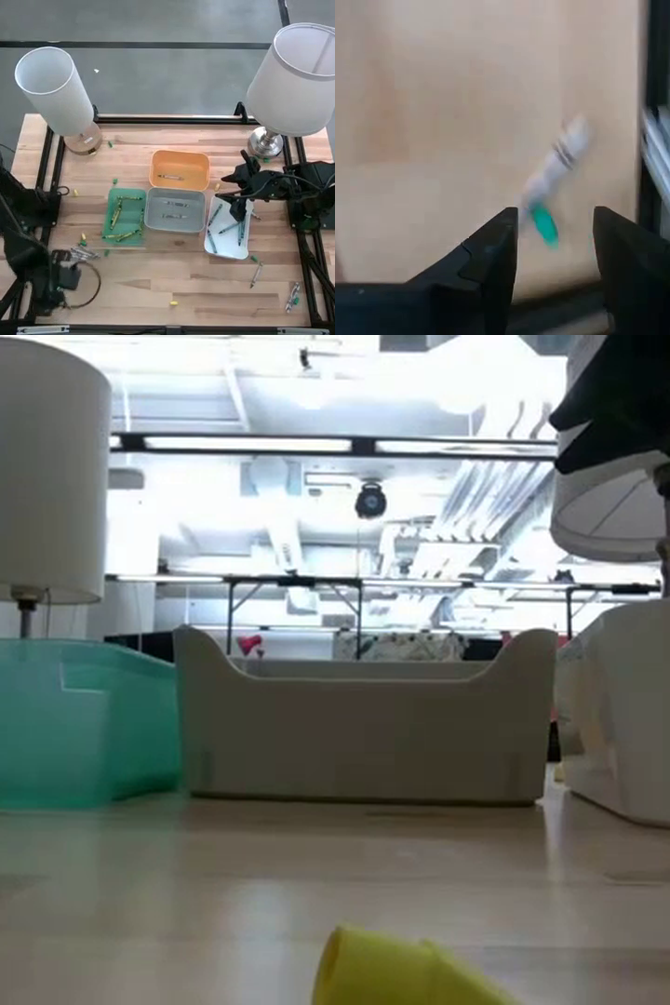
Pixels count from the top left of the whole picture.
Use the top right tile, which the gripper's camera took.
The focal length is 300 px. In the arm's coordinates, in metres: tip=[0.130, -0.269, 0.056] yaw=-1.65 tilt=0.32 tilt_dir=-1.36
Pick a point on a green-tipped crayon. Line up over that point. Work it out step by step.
Green-tipped crayon: at (551, 176)
Spot straight below the gripper: (511, 174)
Offset right in the picture: about 0.024 m
Offset up in the picture: about -0.004 m
Picture right, in the arm's axes = (cos(yaw), sin(yaw)) = (cos(-1.65), sin(-1.65)) = (-0.079, -0.997)
Picture up, in the arm's axes = (-sin(yaw), cos(yaw)) = (0.997, -0.079)
Move = offset right * picture right + offset up * picture up = 0.024 * (-0.079, -0.997) + (-0.004) * (0.997, -0.079) = (-0.006, -0.024) m
Goal = tip + move = (0.130, -0.269) + (-0.006, -0.024) = (0.124, -0.293) m
Distance to move = sqrt((-0.006)^2 + (-0.024)^2) = 0.025 m
Lined up before the move (within 0.02 m)? 0.025 >= 0.02, so no
